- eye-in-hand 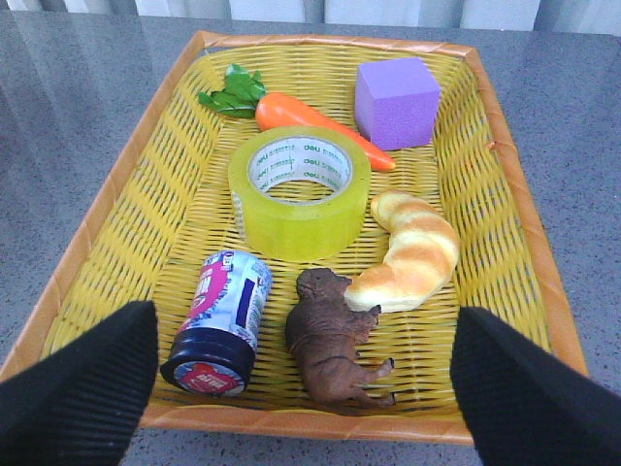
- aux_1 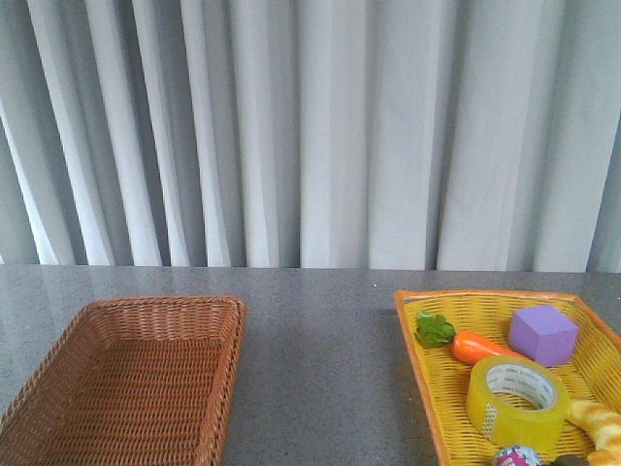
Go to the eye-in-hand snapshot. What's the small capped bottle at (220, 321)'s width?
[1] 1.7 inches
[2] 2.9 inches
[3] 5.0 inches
1
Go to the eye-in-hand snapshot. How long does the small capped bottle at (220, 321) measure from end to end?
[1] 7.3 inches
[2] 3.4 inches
2
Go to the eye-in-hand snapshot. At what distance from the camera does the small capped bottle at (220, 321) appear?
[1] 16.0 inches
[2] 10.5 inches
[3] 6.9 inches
2
